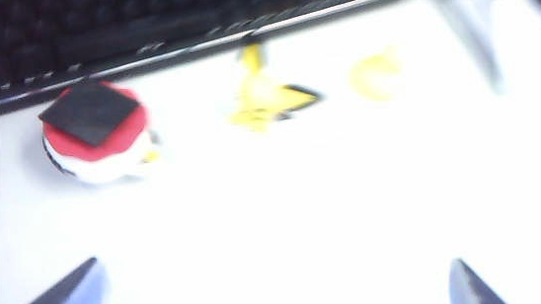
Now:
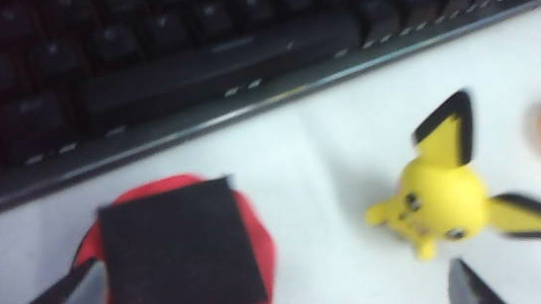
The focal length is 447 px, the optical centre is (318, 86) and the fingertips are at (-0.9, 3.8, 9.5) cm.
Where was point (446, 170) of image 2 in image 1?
[254, 76]
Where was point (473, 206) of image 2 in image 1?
[267, 91]
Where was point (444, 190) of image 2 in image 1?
[252, 85]
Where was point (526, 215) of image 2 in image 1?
[300, 96]
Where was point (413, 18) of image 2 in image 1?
[256, 11]
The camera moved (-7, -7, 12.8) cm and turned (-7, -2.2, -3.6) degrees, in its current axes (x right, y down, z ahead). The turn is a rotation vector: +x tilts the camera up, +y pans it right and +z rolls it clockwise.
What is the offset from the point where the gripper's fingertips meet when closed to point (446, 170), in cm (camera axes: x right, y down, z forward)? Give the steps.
In image 1: (254, 76)
Lens distortion: small
Without the rotation = (254, 76) rotated by (7, 2.2, 3.6) degrees = (273, 18)
Disparity in x = 273 − 446 = -173 px
Pixels from centre = 273 − 318 = -45 px
Depth = (focal length × move right − pixels from centre × move ahead) ÷ disparity = (447 × (-7) − (-45) × 12.8) ÷ (-173) = (-3129 − (-576)) ÷ (-173) = -2553 ÷ (-173) = 14.8 cm
Right of the camera = (x − centre x) × depth ÷ focal length = (446 − 318) × 14.8 ÷ 447 = 4.2 cm
Down from the camera = (y − centre y) × depth ÷ focal length = (170 − 86) × 14.8 ÷ 447 = 2.8 cm
From the fingertips = (right, down, depth) − fingertips = (4.2, 2.8, 14.8) − (-0.9, 3.8, 9.5) = (5.1, -1.0, 5.3) cm
Is that point where the fingertips would close? no
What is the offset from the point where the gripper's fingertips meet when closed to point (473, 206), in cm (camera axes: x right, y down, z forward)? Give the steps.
In image 1: (267, 91)
Lens distortion: small
Without the rotation = (267, 91) rotated by (7, 2.2, 3.6) degrees = (286, 34)
Disparity in x = 286 − 473 = -187 px
Pixels from centre = 286 − 318 = -32 px
Depth = (focal length × move right − pixels from centre × move ahead) ÷ disparity = (447 × (-7) − (-32) × 12.8) ÷ (-187) = (-3129 − (-409.6)) ÷ (-187) = -2719.4 ÷ (-187) = 14.5 cm
Right of the camera = (x − centre x) × depth ÷ focal length = (473 − 318) × 14.5 ÷ 447 = 5.0 cm
Down from the camera = (y − centre y) × depth ÷ focal length = (206 − 86) × 14.5 ÷ 447 = 3.9 cm
From the fingertips = (right, down, depth) − fingertips = (5.0, 3.9, 14.5) − (-0.9, 3.8, 9.5) = (5.9, 0.1, 5.0) cm
Is that point where the fingertips would close? no
